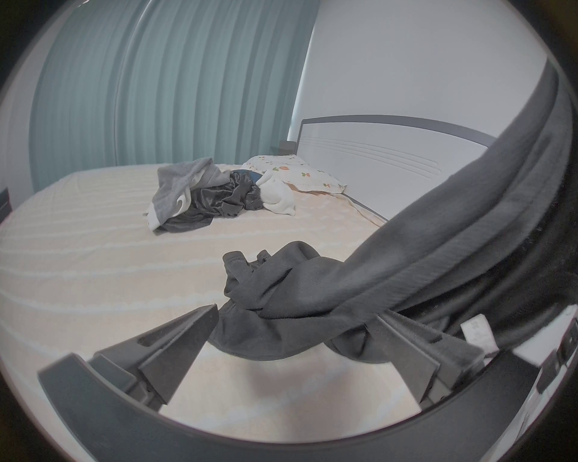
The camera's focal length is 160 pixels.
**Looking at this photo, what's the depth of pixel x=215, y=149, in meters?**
~1.303 m

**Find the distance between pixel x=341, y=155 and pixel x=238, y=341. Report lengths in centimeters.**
~92.5 cm

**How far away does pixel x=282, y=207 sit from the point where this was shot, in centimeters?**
~48.7 cm

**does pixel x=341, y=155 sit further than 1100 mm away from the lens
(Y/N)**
N

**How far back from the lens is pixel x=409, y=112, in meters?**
~0.432 m

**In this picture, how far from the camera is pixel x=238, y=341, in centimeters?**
~14.5 cm

